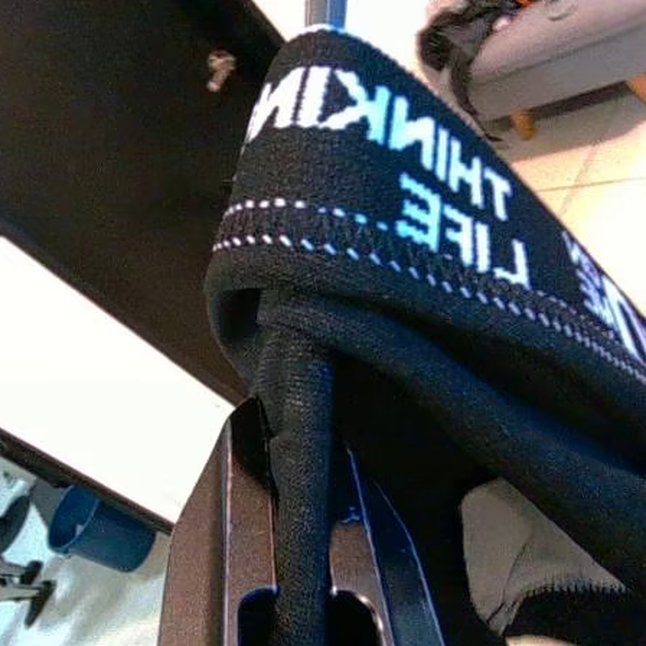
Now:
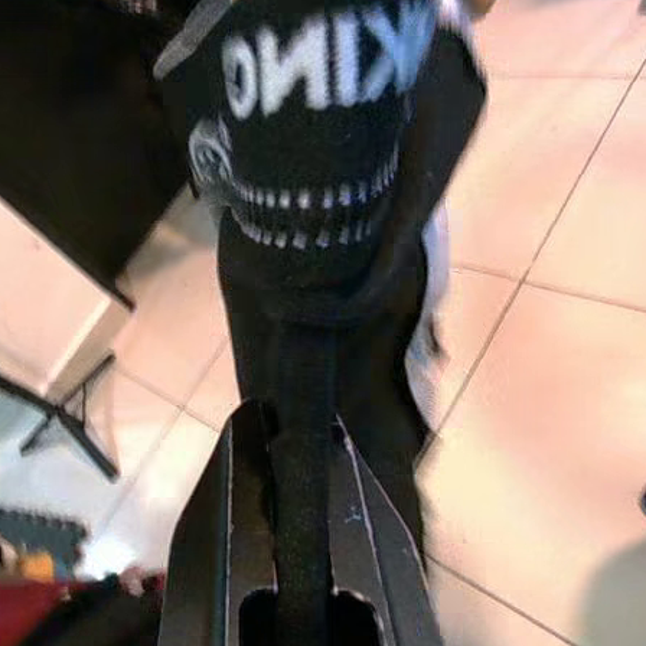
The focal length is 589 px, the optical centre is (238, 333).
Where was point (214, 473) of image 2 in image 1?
on the gripper
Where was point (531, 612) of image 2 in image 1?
out of view
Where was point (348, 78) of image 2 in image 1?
moved
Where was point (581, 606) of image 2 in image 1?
out of view
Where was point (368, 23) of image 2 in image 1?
moved
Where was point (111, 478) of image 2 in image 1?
hidden
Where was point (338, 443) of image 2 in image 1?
on the gripper
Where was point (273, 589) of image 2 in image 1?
on the gripper
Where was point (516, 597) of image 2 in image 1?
out of view
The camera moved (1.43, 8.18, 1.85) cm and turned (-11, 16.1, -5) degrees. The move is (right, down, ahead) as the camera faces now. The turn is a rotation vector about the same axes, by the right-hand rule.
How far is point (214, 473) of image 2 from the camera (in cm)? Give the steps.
Match in image 1: it moves with the camera, so can't triangulate
Depth by eye ≈ 8.7 cm
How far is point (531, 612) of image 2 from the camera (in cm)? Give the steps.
Match in image 1: out of view, so can't triangulate
Depth by eye ≈ 86.7 cm
